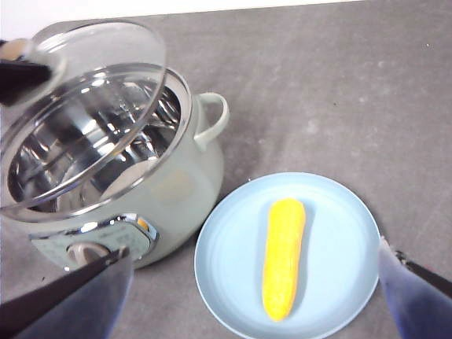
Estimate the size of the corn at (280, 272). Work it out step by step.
True size ≈ 13.3 cm
Endpoints: (276, 321), (288, 197)
Size in pixels = √((288 - 276)² + (321 - 197)²) = 125 px
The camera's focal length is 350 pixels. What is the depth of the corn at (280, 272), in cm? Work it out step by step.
Distance from the camera = focal length · true size / size in pixels = 350 · 13.3 / 125 = 37.2 cm
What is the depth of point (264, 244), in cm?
41.3
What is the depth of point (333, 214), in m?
0.416
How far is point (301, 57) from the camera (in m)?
0.623
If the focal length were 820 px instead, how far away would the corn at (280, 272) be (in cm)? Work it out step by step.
Distance from the camera = focal length · true size / size in pixels = 820 · 13.3 / 125 = 87.2 cm
